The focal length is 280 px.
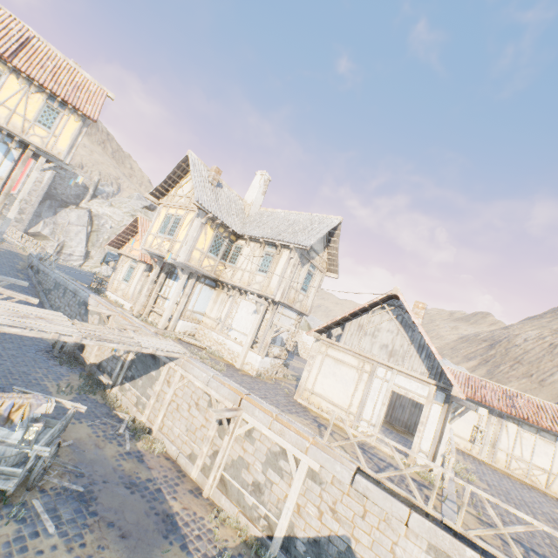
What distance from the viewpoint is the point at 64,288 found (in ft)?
65.8

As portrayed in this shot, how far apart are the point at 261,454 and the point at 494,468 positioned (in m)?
14.3

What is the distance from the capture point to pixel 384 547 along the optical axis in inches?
272

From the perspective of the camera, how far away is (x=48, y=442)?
704 centimetres

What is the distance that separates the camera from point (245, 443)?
955cm

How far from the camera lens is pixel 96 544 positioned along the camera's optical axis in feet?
21.3

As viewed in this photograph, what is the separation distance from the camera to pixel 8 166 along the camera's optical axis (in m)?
15.1

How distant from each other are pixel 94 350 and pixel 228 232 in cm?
989

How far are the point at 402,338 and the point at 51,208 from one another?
5628 cm

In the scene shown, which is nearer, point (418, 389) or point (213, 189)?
point (418, 389)

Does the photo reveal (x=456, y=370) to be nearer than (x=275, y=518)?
No

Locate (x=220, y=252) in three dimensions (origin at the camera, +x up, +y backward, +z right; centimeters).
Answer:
(159, -1664, -351)

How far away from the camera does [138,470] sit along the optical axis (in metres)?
9.36

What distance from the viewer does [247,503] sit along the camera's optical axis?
8.88 m

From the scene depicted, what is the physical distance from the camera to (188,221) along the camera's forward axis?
50.1 feet

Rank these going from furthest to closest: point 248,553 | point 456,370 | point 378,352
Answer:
point 456,370 > point 378,352 > point 248,553

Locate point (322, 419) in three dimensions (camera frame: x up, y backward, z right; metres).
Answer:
(-5.73, -11.35, 1.76)

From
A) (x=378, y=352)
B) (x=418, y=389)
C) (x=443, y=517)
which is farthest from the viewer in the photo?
(x=378, y=352)

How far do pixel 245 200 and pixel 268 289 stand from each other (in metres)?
7.93

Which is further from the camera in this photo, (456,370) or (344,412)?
(456,370)

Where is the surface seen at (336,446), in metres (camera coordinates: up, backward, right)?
(-5.28, -8.77, 1.80)

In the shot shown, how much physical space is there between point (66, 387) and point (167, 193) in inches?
450

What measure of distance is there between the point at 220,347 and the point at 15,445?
9.84 metres
